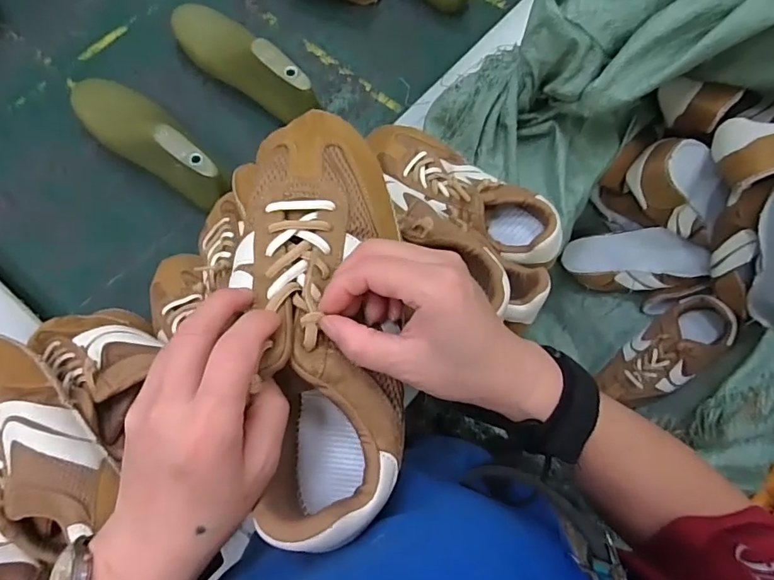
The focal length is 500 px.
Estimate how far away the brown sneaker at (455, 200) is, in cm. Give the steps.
Edge pixels: (368, 142), (561, 248)
True size across the view ≈ 25.6 cm
Size in the image = √((561 - 368)² + (248 - 142)²) = 220 px
Distance from the camera = focal length × true size / size in the image = 500 × 25.6 / 220 = 58.2 cm
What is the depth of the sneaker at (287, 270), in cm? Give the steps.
Edge pixels: (312, 111), (318, 551)
True size across the view ≈ 26.1 cm
Size in the image = √((318 - 312)² + (551 - 111)²) = 440 px
Distance from the camera = focal length × true size / size in the image = 500 × 26.1 / 440 = 29.7 cm
